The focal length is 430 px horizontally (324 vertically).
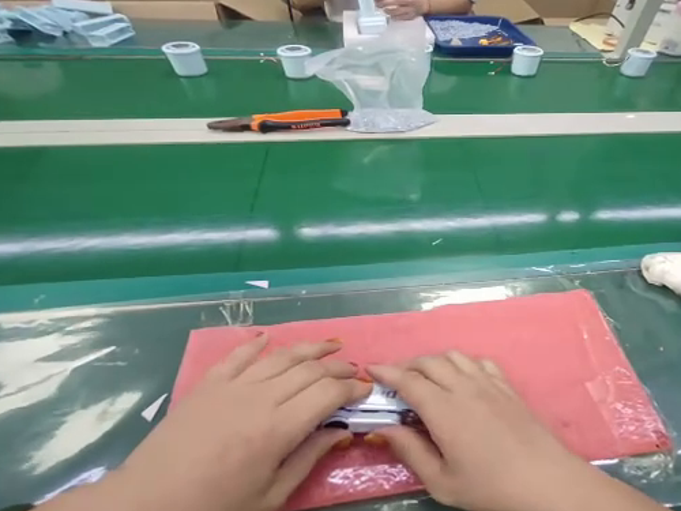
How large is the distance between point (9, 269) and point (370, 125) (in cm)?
46.0

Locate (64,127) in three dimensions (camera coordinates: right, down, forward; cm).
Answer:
(-37.9, -24.7, 72.0)

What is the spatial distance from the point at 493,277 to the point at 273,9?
1.183 meters

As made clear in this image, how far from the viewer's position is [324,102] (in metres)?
0.870

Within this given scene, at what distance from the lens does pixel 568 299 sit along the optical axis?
37.8 centimetres

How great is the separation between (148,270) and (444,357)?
0.324 m

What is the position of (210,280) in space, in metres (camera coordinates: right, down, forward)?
(-0.117, 0.030, 0.470)

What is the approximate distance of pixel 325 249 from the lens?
1.572ft

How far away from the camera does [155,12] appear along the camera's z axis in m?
1.178

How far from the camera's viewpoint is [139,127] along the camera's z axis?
698 mm

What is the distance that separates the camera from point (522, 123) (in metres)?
0.625

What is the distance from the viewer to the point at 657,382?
315 mm

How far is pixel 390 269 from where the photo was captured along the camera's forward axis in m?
0.447

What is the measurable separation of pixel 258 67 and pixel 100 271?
592mm

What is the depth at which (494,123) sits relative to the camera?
646 mm

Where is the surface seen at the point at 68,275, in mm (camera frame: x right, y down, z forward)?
(-250, 21, 506)

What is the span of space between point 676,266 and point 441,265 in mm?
234
